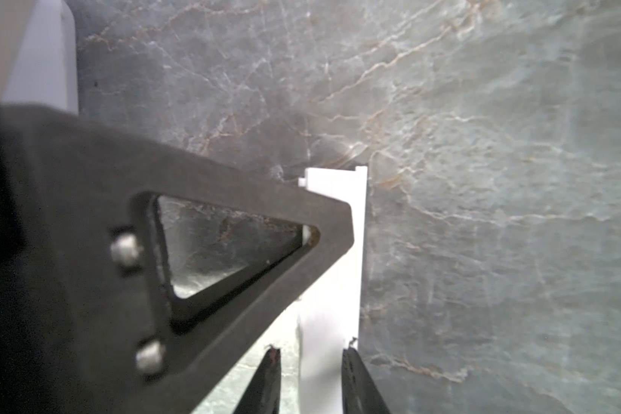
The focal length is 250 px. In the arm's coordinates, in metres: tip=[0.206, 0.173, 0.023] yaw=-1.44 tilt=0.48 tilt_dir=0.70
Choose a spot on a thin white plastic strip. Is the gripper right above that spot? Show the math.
Thin white plastic strip: at (332, 314)
Where the gripper would land: (309, 365)
Error right in the image: about 0.008 m
Error up in the image: about 0.019 m
Image right, in the arm's axes = (cos(yaw), sin(yaw)) = (cos(-1.44), sin(-1.44)) = (0.130, -0.991)
Image up, in the arm's axes = (-sin(yaw), cos(yaw)) = (0.991, 0.130)
Move = error right * image right + error up * image up = 0.008 * (0.130, -0.991) + 0.019 * (0.991, 0.130) = (0.020, -0.005) m
Target = tip + move = (0.206, 0.173) + (0.020, -0.005) = (0.226, 0.168) m
Length of the move = sqrt(0.020^2 + (-0.005)^2) = 0.021 m
Lined up (within 0.02 m)? 0.021 >= 0.02, so no
